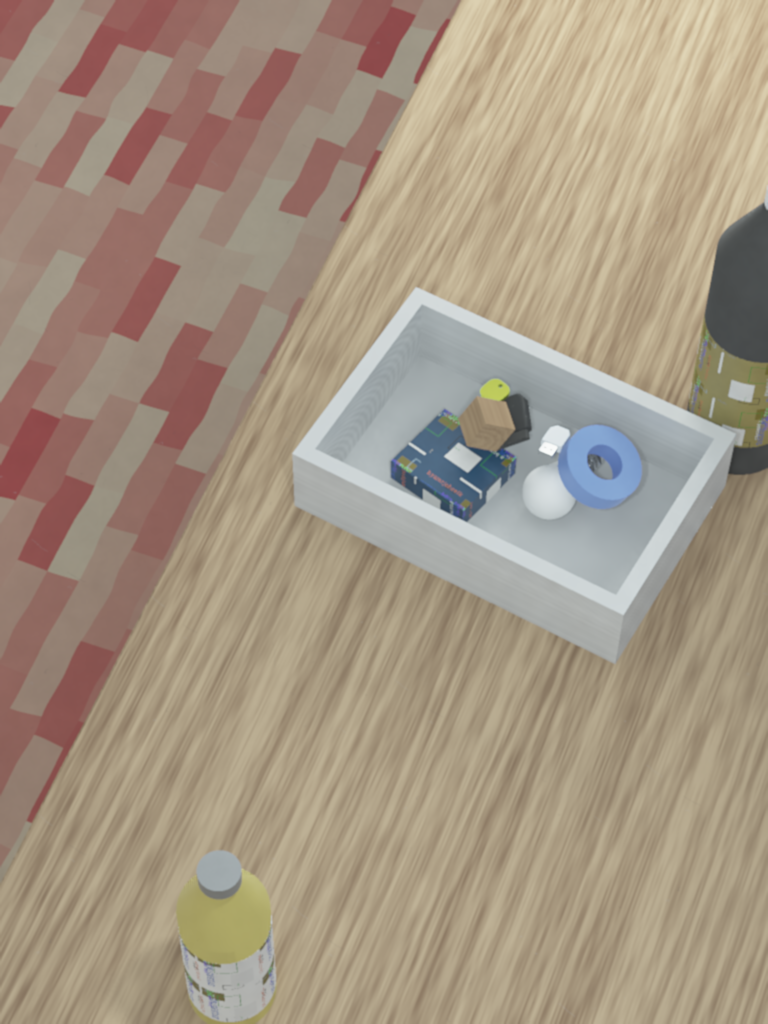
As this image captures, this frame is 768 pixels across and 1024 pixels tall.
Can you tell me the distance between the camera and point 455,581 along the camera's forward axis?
78.69 inches

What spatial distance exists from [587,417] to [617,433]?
5.3cm

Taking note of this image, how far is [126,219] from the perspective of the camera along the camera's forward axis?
3429 millimetres

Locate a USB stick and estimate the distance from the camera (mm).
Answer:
(554, 441), 2007 mm

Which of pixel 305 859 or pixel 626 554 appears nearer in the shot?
pixel 305 859

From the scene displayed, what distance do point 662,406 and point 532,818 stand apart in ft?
1.193

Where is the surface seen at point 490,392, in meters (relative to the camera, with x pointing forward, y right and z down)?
(2.043, 0.088, -0.099)

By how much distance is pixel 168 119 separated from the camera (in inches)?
139.14

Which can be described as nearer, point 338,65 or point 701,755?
point 701,755

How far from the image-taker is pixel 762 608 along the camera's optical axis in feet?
6.537

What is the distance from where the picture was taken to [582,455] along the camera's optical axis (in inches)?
78.72

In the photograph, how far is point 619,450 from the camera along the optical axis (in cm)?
201.4

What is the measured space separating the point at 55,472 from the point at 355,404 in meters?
1.228

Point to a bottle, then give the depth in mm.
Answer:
(227, 942), 1670 mm

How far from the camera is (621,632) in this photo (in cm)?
192.6

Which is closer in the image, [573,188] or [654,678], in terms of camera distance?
[654,678]

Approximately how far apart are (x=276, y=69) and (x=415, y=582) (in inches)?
68.68

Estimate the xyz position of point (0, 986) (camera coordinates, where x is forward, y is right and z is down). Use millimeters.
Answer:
(1807, -282, 349)

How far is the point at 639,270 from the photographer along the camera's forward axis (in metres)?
2.189
